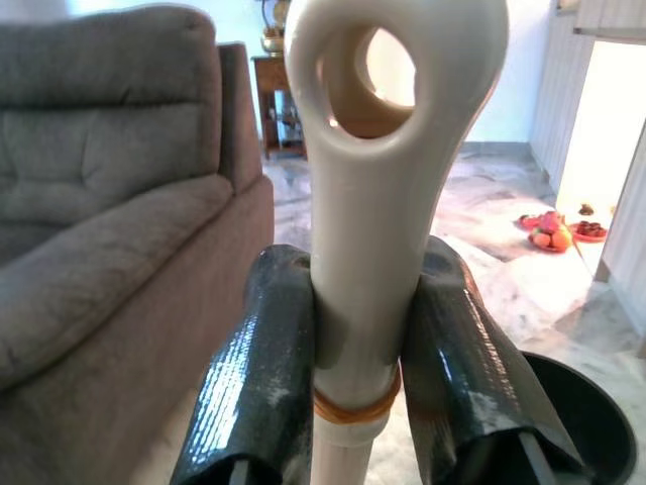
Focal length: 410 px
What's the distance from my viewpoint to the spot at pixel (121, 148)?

Roughly 0.938 m.

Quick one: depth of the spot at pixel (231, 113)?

Around 1.032 m.

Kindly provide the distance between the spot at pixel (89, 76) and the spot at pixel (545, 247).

Roughly 1.580 m in a straight line.

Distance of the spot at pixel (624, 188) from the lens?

1.250 m.

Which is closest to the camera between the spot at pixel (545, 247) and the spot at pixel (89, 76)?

The spot at pixel (89, 76), I think.

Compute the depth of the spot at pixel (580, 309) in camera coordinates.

Close to 1.276 m.

